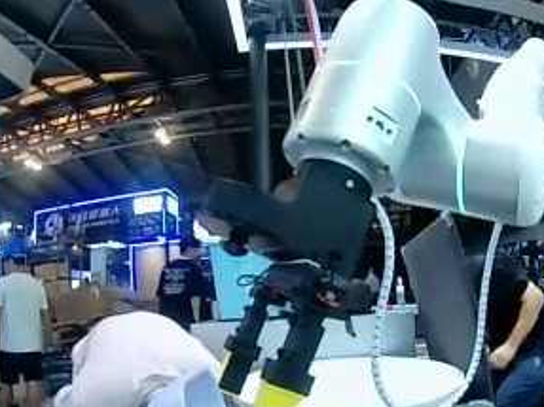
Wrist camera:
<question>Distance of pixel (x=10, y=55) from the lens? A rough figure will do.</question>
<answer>Approximately 3355mm.</answer>
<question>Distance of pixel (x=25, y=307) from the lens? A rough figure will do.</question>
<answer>Approximately 2334mm.</answer>
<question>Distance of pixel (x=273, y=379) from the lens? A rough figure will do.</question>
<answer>Approximately 215mm.</answer>
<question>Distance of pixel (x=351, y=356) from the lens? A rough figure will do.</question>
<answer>Approximately 1342mm.</answer>
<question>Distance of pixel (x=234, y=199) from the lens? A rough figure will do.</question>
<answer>Approximately 258mm.</answer>
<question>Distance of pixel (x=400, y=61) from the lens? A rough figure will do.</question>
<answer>Approximately 302mm.</answer>
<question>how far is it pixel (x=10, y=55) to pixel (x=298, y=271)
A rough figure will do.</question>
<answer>Roughly 4471mm in a straight line.</answer>
